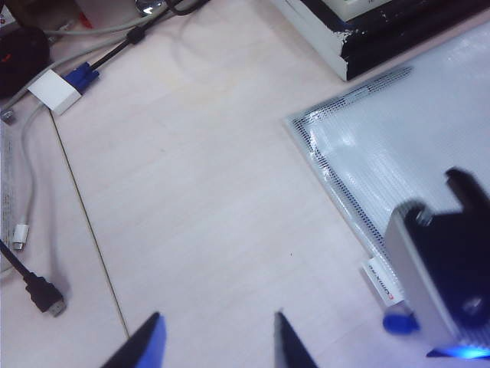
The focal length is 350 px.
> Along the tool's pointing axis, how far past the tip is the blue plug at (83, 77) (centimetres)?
~39 cm
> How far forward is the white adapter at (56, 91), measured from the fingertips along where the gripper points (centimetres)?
~37 cm
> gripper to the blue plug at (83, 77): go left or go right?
left
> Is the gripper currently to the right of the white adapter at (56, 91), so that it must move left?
yes
